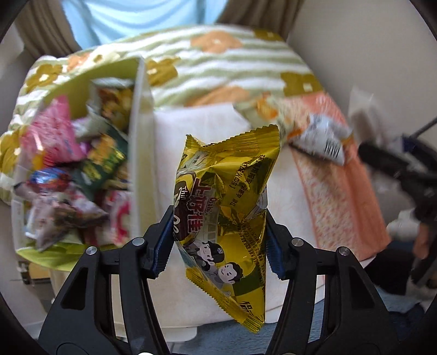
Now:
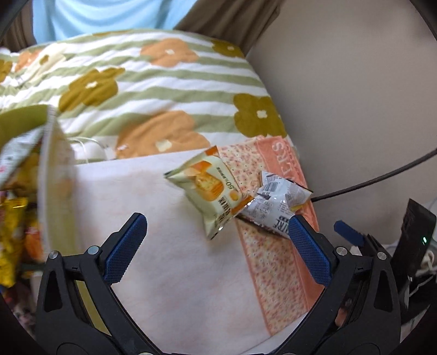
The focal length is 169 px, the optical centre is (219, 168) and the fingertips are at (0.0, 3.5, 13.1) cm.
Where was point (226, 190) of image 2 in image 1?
[281, 115]
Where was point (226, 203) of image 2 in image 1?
[282, 124]
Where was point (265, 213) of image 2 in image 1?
[314, 139]
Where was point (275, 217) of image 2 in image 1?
[323, 141]
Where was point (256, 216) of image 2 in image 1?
[307, 144]
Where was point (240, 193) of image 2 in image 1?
[292, 120]
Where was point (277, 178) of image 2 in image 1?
[321, 115]
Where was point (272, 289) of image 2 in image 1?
[327, 224]
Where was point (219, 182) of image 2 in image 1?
[275, 109]
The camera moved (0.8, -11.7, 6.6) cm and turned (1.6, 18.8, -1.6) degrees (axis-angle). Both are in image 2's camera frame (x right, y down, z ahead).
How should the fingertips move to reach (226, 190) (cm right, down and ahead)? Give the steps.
In image 1: (281, 115)
Lens distortion: too large to triangulate
Depth ≈ 24.1 cm
Right of the camera = (x − centre x) × depth ÷ focal length = (226 − 219) × 24.1 ÷ 169 = 1.0 cm
Down from the camera = (y − centre y) × depth ÷ focal length = (190 − 168) × 24.1 ÷ 169 = 3.1 cm
From the fingertips = (right, down, depth) − fingertips = (1.0, 3.1, 24.1) − (0.0, 3.5, 13.1) = (1.0, -0.4, 11.0) cm
Would closing now pinch that exact spot? no
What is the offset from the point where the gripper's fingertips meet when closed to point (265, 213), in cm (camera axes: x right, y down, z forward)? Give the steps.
In image 1: (314, 139)
Lens distortion: too large to triangulate
Depth ≈ 26.6 cm
Right of the camera ≈ 7.6 cm
Down from the camera ≈ 7.4 cm
From the fingertips = (right, down, depth) − fingertips = (7.6, 7.4, 26.6) − (0.0, 3.5, 13.1) = (7.6, 3.9, 13.5) cm
Would closing now pinch that exact spot? no
